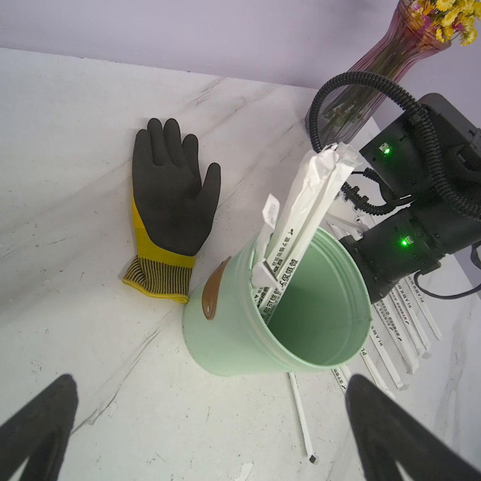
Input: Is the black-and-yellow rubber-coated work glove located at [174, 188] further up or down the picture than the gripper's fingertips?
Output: up
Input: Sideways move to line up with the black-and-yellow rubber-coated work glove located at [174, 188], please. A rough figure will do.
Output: left by 51 millimeters
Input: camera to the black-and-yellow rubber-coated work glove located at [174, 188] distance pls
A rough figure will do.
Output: 347 millimeters
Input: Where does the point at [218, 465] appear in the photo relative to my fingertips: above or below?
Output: below
